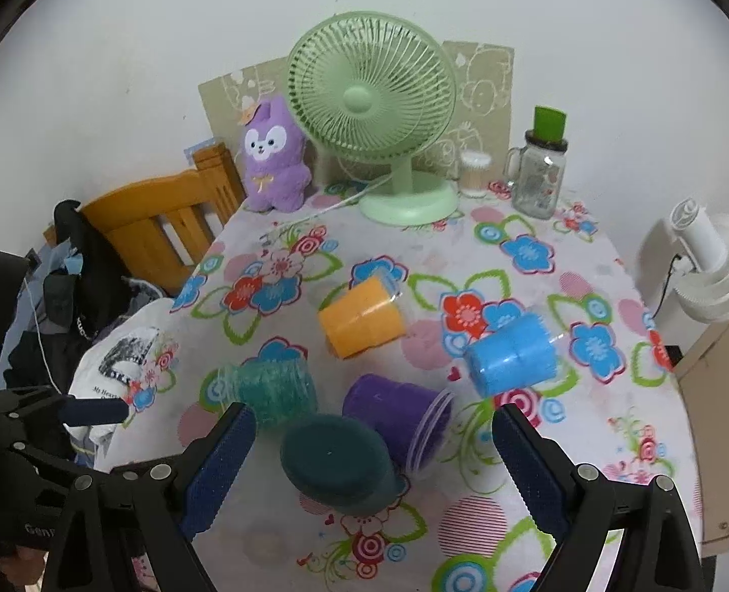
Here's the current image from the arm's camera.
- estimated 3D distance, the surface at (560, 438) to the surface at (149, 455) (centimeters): 44
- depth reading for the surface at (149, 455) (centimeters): 26
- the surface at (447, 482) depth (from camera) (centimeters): 22
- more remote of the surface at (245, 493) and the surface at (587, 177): surface at (587, 177)
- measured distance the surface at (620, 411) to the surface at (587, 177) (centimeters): 51
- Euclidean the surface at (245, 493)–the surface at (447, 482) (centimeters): 18
